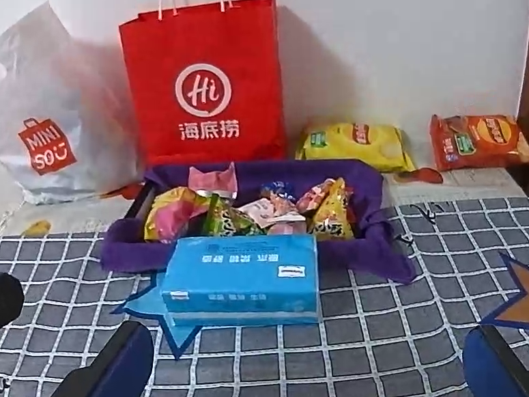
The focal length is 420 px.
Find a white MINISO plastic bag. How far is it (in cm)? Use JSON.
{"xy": [48, 129], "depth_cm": 55.5}
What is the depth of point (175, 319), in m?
0.414
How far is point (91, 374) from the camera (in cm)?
8.3
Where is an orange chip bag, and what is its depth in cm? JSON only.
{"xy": [485, 144], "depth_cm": 67.6}
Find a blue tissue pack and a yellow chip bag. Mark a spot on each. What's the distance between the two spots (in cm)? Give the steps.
Blue tissue pack: at (242, 280), depth ≈ 39.9 cm
Yellow chip bag: at (359, 144), depth ≈ 67.5 cm
Difference in the image plane ≈ 22.7 cm
Depth difference = 67.5 - 39.9 = 27.6 cm
Total distance = √(difference in the image plane² + depth difference²) = √(22.7² + 27.6²) = 35.7 cm
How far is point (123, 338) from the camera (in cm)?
9.8
